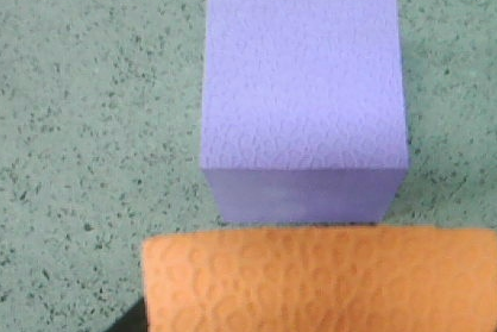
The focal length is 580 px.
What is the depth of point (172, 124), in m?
0.23
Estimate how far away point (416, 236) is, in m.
0.10
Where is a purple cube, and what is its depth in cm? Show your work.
Location: (303, 106)
Edge pixels: (202, 106), (404, 106)
Size in the image = 404 - 202 = 202 px
True size: about 5.9 cm
Depth = focal length * true size / size in the image = 580 * 5.9 / 202 = 16.9 cm
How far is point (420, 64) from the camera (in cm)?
24.4
